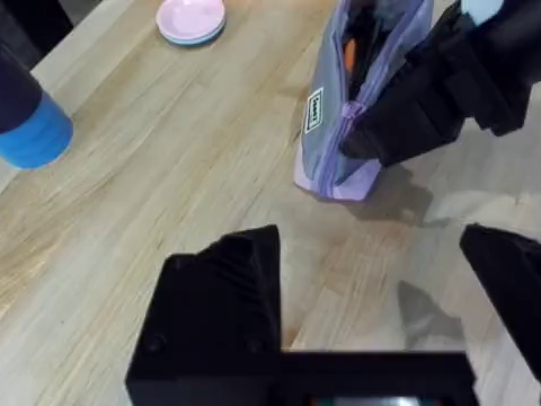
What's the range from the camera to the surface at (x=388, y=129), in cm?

Depth: 26cm.

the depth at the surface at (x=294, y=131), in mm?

I'd say 418mm.

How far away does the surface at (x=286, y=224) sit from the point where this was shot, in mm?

Its depth is about 374mm.

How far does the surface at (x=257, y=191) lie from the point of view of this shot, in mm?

The camera is 391mm from the surface at (x=257, y=191).

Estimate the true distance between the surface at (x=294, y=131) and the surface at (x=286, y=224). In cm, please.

My estimate is 10cm.

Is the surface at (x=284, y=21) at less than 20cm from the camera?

No.

